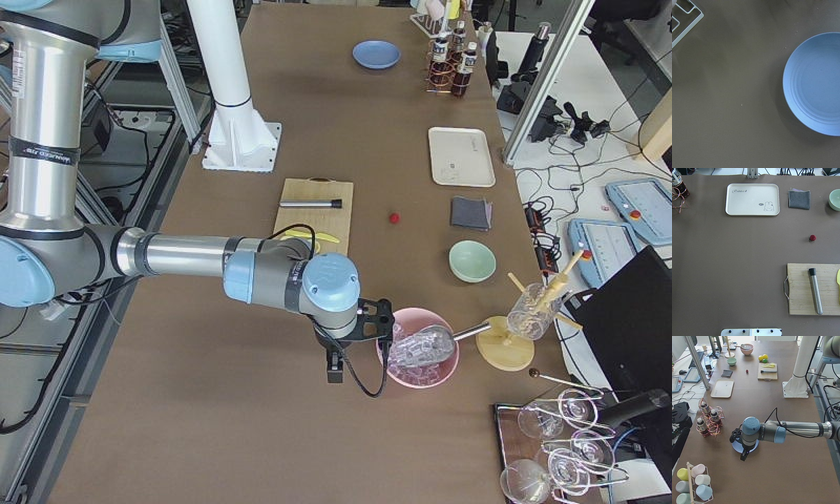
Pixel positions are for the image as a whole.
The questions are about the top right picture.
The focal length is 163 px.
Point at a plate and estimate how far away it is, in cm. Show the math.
Pixel: (831, 84)
Edge pixels: (826, 33), (826, 134)
Apparent size = 134 - 33 = 101 px
Physical size ~ 22.3 cm
Depth = focal length * physical size / apparent size = 163 * 22.3 / 101 = 36.0 cm
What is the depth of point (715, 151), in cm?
37.8
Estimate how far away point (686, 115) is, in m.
0.390
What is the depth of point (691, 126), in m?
0.387
